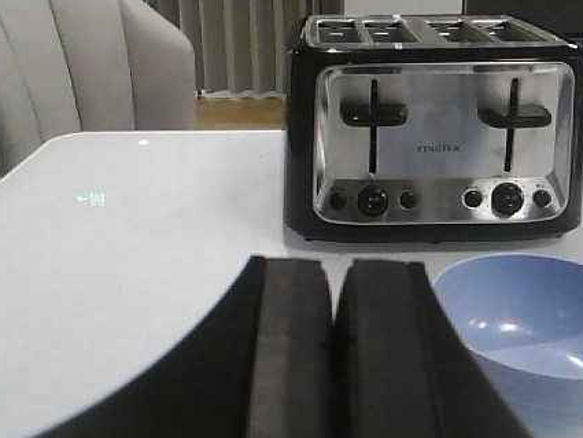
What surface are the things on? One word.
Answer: table
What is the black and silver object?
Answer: a four-slot toaster
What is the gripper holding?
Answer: The gripper isn't holding anything.
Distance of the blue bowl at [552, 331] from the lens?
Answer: Roughly 44.7 cm.
